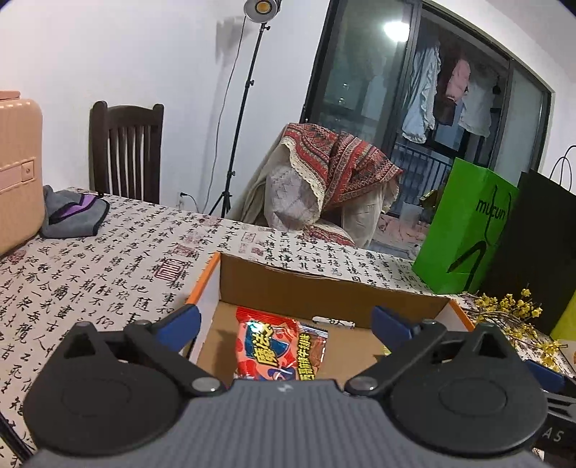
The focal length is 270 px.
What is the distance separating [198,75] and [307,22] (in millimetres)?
842

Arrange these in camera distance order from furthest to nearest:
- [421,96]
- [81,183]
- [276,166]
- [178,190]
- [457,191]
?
[421,96] > [178,190] > [276,166] > [81,183] > [457,191]

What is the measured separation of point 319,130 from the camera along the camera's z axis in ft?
3.564

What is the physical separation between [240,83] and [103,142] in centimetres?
112.8

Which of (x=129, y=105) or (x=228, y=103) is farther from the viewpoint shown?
(x=228, y=103)

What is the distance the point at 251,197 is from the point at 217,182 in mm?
663

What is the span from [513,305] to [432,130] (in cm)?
274.8

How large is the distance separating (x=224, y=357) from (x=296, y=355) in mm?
73

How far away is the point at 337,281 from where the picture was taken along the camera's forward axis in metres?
0.314

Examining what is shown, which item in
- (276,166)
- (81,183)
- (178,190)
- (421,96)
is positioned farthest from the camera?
(421,96)

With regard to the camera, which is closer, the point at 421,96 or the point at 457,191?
the point at 457,191

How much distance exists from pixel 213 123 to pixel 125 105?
0.923 meters

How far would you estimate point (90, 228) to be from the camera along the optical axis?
0.375 metres

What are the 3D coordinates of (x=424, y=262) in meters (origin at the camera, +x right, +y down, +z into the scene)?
(0.296, 0.051, 0.525)

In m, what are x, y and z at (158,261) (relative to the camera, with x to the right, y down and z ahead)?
(-0.193, 0.033, 0.374)

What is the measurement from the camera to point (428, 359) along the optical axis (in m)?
0.073

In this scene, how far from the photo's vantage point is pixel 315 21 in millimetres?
1351

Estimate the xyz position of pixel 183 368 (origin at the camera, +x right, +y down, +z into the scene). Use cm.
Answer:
(-2.9, 3.6, 6.5)

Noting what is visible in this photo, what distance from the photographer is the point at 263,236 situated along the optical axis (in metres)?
0.541

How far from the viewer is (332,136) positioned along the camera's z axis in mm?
1076

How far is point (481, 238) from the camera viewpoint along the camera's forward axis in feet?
1.462

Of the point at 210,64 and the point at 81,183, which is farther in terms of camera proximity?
the point at 210,64

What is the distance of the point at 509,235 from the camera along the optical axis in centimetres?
44.3
